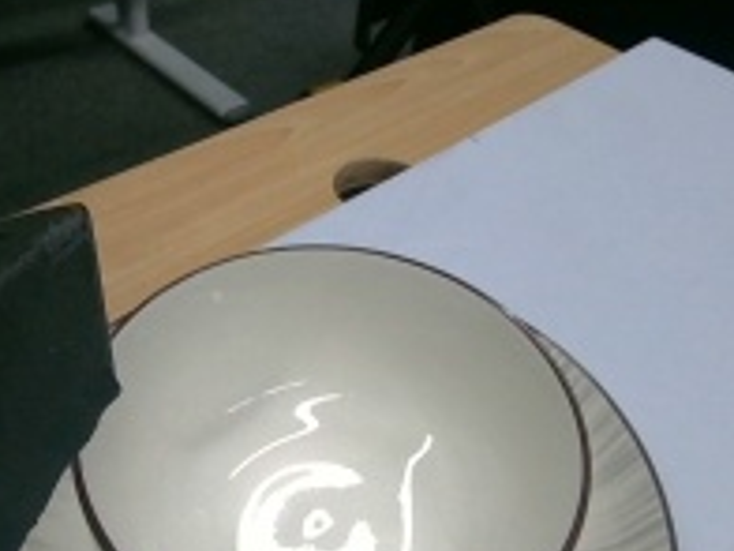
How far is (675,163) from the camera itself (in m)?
0.42

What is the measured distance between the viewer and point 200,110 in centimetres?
164.3

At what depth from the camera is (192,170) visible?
404 millimetres

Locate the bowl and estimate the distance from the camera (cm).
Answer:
(331, 451), 25.6 cm

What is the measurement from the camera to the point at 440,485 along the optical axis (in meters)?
0.25

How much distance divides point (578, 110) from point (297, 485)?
0.944 feet

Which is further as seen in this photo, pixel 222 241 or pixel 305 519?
pixel 222 241

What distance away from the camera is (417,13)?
4.118 ft

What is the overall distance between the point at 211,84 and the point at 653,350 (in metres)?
1.47

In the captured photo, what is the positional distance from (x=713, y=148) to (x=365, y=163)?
0.19m

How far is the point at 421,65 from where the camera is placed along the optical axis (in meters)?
0.50

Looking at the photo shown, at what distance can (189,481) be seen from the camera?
245mm

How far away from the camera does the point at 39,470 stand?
0.259 feet

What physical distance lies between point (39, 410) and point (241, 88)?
5.484ft

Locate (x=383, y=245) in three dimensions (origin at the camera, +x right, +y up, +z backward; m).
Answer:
(0.008, 0.013, -0.345)

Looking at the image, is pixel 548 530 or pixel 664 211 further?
pixel 664 211

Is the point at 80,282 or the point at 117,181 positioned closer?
the point at 80,282

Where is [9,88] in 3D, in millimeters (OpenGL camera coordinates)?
(-696, 366, -1634)
